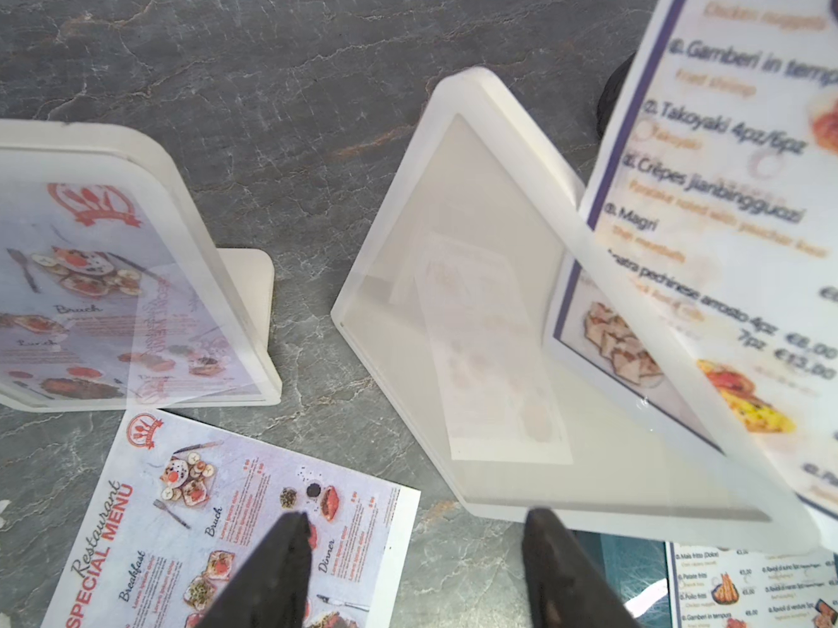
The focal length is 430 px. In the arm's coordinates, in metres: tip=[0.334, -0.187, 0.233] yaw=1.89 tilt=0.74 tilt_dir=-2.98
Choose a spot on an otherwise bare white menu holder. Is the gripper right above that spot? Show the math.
Otherwise bare white menu holder: pixel (452, 290)
Spot straight below the gripper: (367, 455)
Error right in the picture ≈ 0.030 m
Error up in the picture ≈ 0.074 m
Picture right, in the arm's axes = (cos(yaw), sin(yaw)) = (cos(1.89), sin(1.89)) = (-0.314, 0.949)
Picture up, in the arm's axes = (-sin(yaw), cos(yaw)) = (-0.949, -0.314)
Move = error right * picture right + error up * picture up = 0.030 * (-0.314, 0.949) + 0.074 * (-0.949, -0.314) = (-0.080, 0.005) m
New position = tip + move = (0.334, -0.187) + (-0.080, 0.005) = (0.254, -0.182) m
Distance to move = sqrt((-0.080)^2 + 0.005^2) = 0.080 m
Lined up (within 0.02 m)? 0.080 >= 0.02, so no
